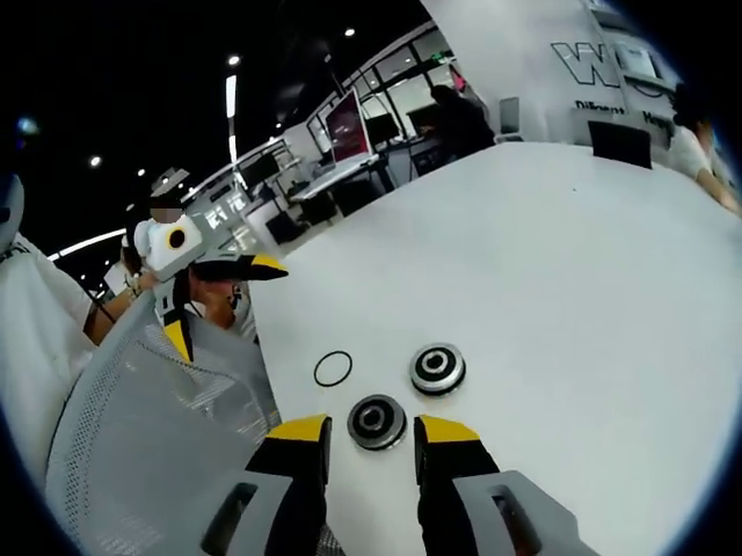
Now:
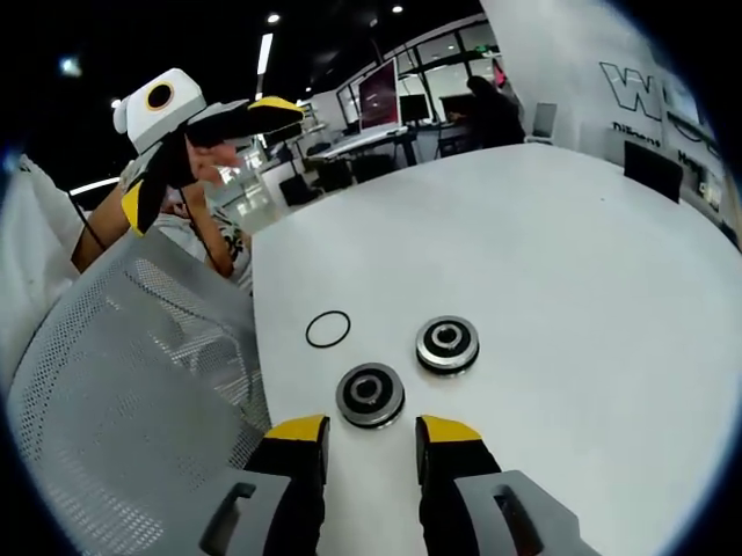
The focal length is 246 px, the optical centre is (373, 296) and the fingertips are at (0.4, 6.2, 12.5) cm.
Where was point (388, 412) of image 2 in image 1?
[392, 434]
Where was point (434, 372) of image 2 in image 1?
[429, 395]
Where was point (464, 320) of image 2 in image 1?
[449, 344]
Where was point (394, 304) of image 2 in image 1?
[388, 337]
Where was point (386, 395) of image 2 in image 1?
[389, 421]
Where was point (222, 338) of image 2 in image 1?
[234, 385]
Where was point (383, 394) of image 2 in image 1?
[386, 420]
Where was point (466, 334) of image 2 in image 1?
[451, 357]
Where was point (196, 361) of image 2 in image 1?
[213, 408]
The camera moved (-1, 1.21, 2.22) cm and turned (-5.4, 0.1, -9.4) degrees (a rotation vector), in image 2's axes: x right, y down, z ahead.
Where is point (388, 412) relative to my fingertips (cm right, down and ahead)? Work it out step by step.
Same point in image 1: (392, 434)
Lens distortion: too large to triangulate
Depth ≈ 12.8 cm
Right of the camera ≈ 0.9 cm
Down from the camera ≈ 6.6 cm
Offset = (right, down, depth) − fingertips = (0.9, 6.6, 12.8) − (0.4, 6.2, 12.5) = (0.5, 0.4, 0.3) cm
Between the fingers? yes
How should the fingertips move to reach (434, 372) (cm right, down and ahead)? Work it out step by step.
Same point in image 1: (429, 395)
Lens distortion: small
Corrected for the turn = (429, 395) rotated by (5.4, -0.1, 9.4) degrees = (412, 376)
Shift in x = 412 − 434 = -22 px
Pixels from centre = 412 − 373 = 39 px
Depth = (focal length × move right − pixels from centre × move ahead) ÷ shift = (246 × (-1) − 39 × 2.22) ÷ (-22) = (-246 − 86.58) ÷ (-22) = -332.58 ÷ (-22) = 15.1 cm
Right of the camera ≈ 3.9 cm
Down from the camera ≈ 5.0 cm
Offset = (right, down, depth) − fingertips = (3.9, 5.0, 15.1) − (0.4, 6.2, 12.5) = (3.5, -1.2, 2.6) cm
Between the fingers? no
